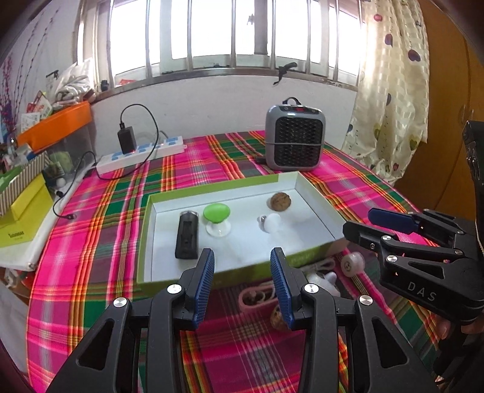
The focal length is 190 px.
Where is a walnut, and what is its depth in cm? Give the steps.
Pixel: (280, 201)
Edge pixels: (269, 202), (291, 202)
Span in pixels = 291 − 269 = 22 px
Real span ≈ 3.2 cm
Depth = focal length × real span / span in pixels = 190 × 3.2 / 22 = 27.6 cm
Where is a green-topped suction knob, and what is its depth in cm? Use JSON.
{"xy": [216, 212], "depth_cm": 22.4}
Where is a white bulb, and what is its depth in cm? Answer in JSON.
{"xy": [270, 222], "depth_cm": 22.8}
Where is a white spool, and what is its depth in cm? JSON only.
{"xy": [351, 263], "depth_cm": 17.2}
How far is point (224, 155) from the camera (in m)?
0.429
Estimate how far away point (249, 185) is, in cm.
28.4
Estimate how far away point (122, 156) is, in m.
0.404
